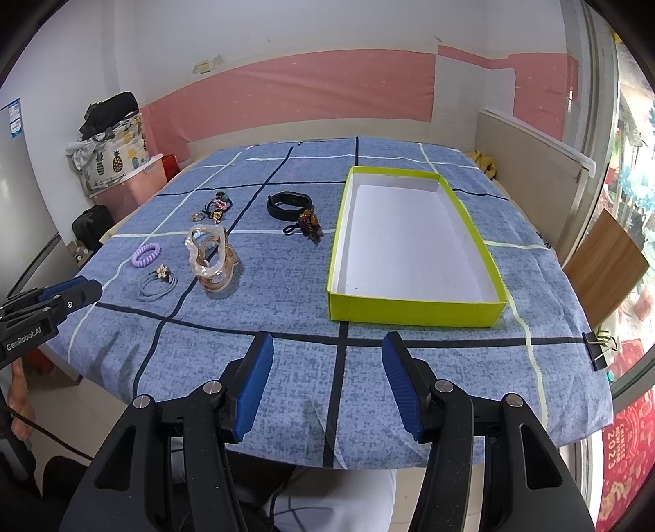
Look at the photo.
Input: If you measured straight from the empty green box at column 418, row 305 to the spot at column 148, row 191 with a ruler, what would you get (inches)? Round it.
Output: approx. 65 in
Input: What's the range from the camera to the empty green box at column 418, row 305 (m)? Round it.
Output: approx. 0.17 m
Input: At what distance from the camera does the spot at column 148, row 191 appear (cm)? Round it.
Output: approx. 121 cm
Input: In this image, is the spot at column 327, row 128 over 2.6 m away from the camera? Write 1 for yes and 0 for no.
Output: 0
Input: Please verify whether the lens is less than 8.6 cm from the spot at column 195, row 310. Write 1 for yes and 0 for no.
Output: 0
